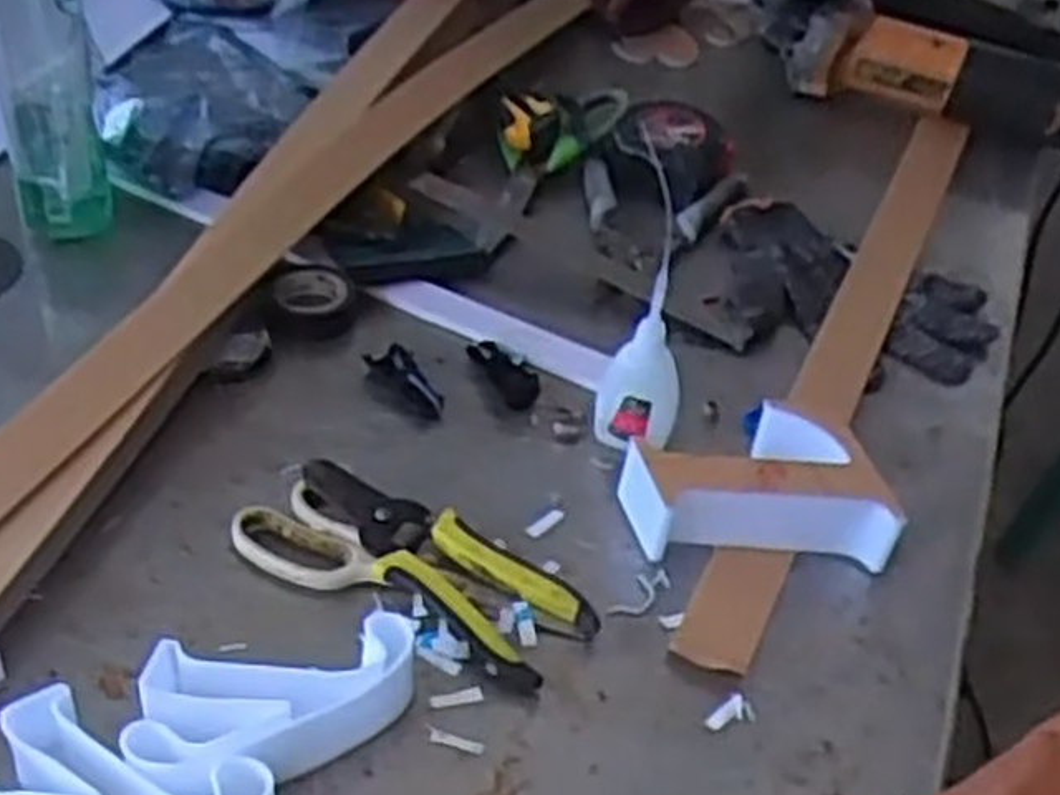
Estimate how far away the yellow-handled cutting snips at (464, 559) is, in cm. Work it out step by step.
Endpoints: (302, 479), (600, 618)
Real size ≈ 17.0 cm
Size in the image = sqrt((600 - 302)^2 + (618 - 479)^2) = 329 px
Focal length ≈ 1310 px
Distance from the camera = focal length * real size / size in the image = 1310 * 17.0 / 329 = 67.7 cm
